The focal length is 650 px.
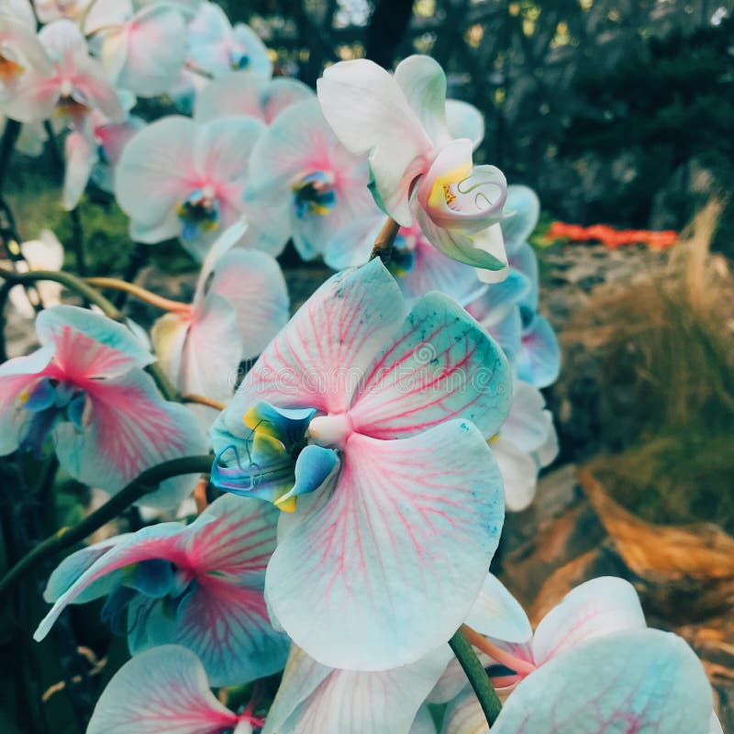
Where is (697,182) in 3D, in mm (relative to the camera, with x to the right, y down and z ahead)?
(1773, -991, 3496)

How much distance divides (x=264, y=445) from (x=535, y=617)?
2.72ft

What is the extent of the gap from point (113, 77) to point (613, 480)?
1.16 metres

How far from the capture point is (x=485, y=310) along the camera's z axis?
1.17 ft

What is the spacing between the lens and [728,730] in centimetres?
63

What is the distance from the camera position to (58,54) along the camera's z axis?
45cm

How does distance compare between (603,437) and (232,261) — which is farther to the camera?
(603,437)

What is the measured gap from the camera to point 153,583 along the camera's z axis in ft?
0.84

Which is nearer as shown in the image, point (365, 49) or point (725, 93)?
point (365, 49)

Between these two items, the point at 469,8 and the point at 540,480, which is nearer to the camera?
the point at 540,480

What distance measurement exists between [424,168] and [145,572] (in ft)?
0.63

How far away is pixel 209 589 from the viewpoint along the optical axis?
27cm

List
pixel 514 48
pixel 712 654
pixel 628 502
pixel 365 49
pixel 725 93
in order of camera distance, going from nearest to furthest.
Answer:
pixel 712 654 < pixel 628 502 < pixel 365 49 < pixel 725 93 < pixel 514 48

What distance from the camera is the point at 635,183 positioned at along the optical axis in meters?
3.57

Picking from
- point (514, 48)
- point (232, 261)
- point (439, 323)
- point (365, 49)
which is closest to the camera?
point (439, 323)

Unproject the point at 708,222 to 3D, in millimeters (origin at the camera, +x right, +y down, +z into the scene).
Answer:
(851, -360, 1624)

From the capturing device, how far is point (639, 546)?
983 millimetres

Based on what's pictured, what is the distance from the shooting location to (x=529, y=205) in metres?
0.41

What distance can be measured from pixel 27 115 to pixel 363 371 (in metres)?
0.37

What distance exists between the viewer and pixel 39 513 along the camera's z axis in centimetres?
39

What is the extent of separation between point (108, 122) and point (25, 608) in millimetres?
369

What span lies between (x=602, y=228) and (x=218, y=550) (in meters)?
2.89

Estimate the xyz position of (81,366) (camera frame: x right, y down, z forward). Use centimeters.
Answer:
(-13, 0, 29)
